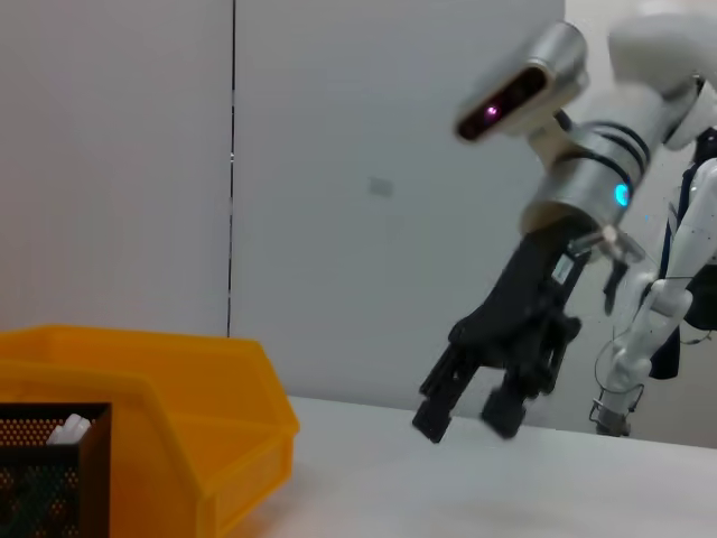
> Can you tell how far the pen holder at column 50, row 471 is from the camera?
290 millimetres
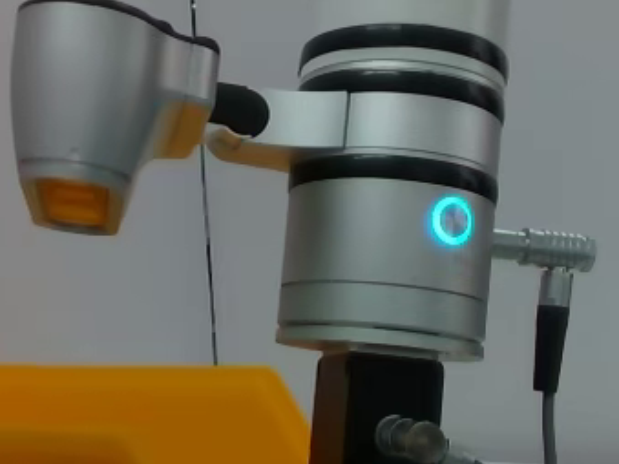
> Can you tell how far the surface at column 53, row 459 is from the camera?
404 millimetres
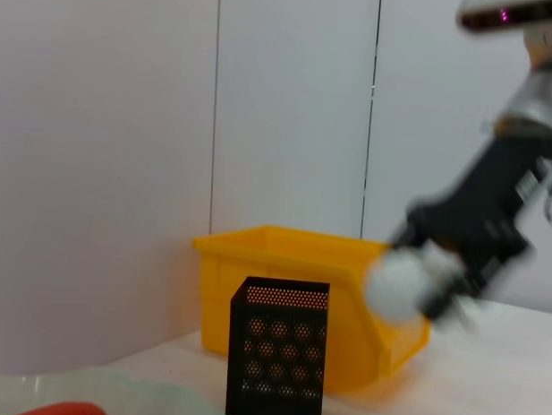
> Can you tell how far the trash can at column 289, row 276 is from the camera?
498 millimetres
